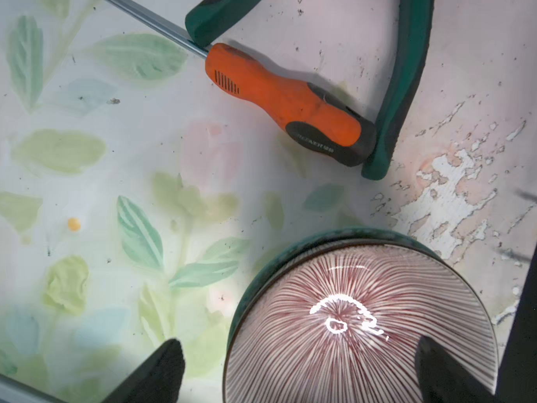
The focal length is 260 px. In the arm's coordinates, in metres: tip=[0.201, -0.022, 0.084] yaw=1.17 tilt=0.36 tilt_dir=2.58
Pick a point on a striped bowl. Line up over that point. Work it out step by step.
Striped bowl: pixel (333, 318)
Going straight down, the gripper lands at: (288, 293)
Offset right in the picture ≈ 0.026 m
Offset up in the picture ≈ -0.020 m
Picture right, in the arm's axes = (cos(yaw), sin(yaw)) = (cos(1.17), sin(1.17)) = (0.390, 0.921)
Picture up, in the arm's axes = (-sin(yaw), cos(yaw)) = (-0.921, 0.390)
Move = offset right × picture right + offset up × picture up = 0.026 × (0.390, 0.921) + (-0.020) × (-0.921, 0.390) = (0.029, 0.016) m
New position = tip + move = (0.201, -0.022) + (0.029, 0.016) = (0.230, -0.006) m
Distance to move = √(0.029² + 0.016²) = 0.033 m
Lined up to begin with (within 0.02 m)? 0.033 ≥ 0.02, so no
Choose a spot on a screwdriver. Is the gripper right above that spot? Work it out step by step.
Screwdriver: pixel (320, 122)
Going straight down, the gripper lands at: (288, 293)
Offset right in the picture ≈ 0.018 m
Offset up in the picture ≈ 0.081 m
Picture right, in the arm's axes = (cos(yaw), sin(yaw)) = (cos(1.17), sin(1.17)) = (0.390, 0.921)
Picture up, in the arm's axes = (-sin(yaw), cos(yaw)) = (-0.921, 0.390)
Move = offset right × picture right + offset up × picture up = 0.018 × (0.390, 0.921) + 0.081 × (-0.921, 0.390) = (-0.068, 0.048) m
New position = tip + move = (0.201, -0.022) + (-0.068, 0.048) = (0.133, 0.026) m
Distance to move = √((-0.068)² + 0.048²) = 0.083 m
Lined up (within 0.02 m)? 0.083 ≥ 0.02, so no
